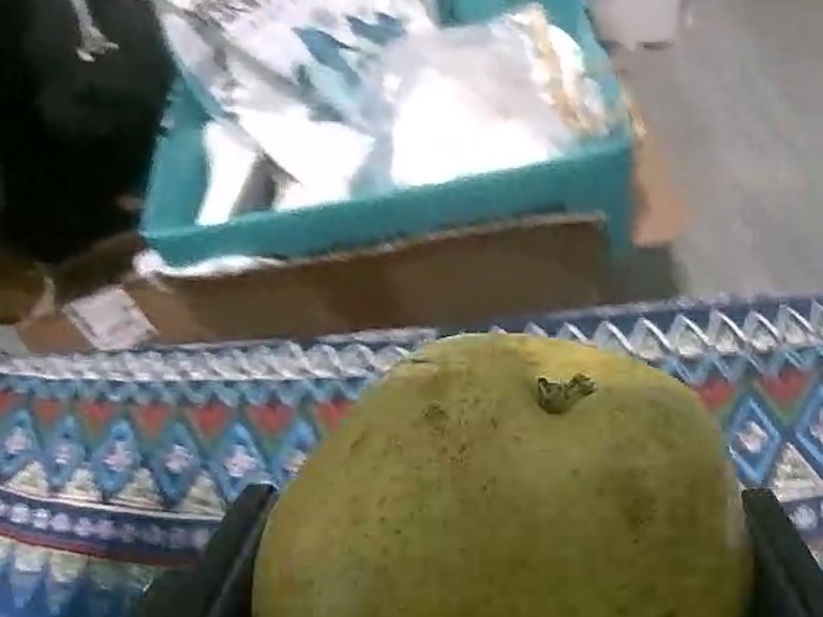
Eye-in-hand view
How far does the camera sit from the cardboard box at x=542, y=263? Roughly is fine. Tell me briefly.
Its depth is about 562 millimeters.
